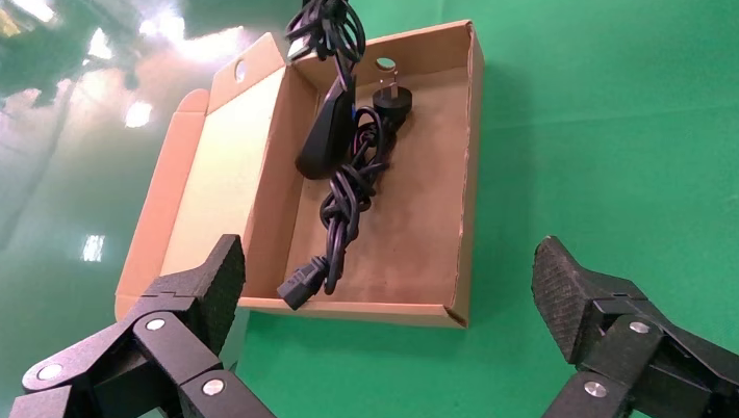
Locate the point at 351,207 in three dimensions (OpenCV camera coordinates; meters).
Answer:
(-0.014, -0.001, 0.349)

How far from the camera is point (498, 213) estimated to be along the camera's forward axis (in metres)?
0.345

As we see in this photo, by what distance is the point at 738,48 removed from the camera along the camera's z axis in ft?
1.039

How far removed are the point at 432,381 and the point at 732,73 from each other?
0.965ft

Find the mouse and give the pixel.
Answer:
(323, 137)

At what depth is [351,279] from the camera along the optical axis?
1.248ft

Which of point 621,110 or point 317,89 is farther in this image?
point 317,89

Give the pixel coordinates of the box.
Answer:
(231, 196)

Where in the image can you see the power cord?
[346, 196]

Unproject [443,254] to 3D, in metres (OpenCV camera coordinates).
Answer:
(0.057, 0.035, 0.351)

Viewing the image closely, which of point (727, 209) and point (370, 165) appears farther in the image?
point (370, 165)

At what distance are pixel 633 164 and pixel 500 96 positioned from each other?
116mm

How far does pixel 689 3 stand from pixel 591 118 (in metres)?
0.110

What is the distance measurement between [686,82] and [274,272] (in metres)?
0.348

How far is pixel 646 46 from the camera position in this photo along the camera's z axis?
1.122ft

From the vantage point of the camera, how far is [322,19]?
31.1cm

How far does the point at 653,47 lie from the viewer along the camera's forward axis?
1.115 feet

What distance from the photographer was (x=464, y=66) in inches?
15.93

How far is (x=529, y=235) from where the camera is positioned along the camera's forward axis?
1.082 feet
